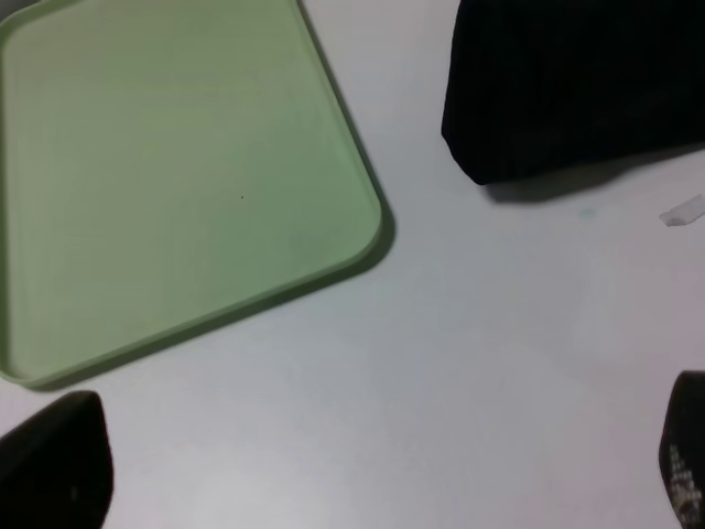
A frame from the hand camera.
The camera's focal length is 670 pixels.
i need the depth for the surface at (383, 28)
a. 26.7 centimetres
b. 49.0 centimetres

b

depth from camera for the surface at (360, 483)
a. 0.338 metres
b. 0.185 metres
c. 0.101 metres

a

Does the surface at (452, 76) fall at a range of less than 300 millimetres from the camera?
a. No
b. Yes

a

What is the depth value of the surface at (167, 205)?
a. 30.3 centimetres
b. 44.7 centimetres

b

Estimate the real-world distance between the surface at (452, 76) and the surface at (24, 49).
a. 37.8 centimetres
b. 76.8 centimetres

a

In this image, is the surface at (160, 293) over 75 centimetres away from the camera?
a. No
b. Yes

a

